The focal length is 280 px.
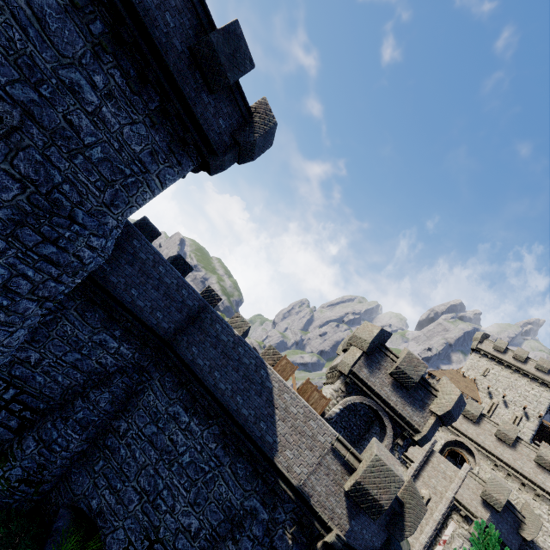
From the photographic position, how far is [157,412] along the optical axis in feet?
40.9

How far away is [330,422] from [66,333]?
13.9 meters

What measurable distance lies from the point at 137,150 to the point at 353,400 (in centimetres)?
1617

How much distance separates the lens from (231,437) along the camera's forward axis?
12.0m

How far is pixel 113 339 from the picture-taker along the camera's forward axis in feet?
40.7

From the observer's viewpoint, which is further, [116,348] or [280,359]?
[280,359]

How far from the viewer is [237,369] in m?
12.6

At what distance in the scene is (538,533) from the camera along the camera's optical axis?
20.7m

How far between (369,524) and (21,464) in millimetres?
13717

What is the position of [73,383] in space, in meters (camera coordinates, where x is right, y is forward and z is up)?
(-8.74, 11.92, -4.71)

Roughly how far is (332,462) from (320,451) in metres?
0.59

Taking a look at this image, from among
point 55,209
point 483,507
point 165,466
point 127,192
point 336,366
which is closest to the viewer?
point 55,209

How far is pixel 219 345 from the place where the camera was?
1305 centimetres

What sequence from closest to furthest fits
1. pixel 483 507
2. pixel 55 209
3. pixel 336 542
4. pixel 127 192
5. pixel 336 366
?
pixel 55 209, pixel 127 192, pixel 336 542, pixel 336 366, pixel 483 507

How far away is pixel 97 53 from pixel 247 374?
12315 millimetres

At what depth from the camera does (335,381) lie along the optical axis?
17.0 metres

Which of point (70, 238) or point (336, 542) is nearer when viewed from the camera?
point (70, 238)

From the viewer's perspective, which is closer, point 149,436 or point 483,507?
point 149,436

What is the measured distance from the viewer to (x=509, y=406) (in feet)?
123

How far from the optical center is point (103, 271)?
11.3 metres

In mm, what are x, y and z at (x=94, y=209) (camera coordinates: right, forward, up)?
(-5874, 8930, 2135)

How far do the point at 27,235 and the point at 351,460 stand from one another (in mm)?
13805

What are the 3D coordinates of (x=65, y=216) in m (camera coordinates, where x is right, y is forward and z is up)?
(-6.43, 8.45, 1.81)
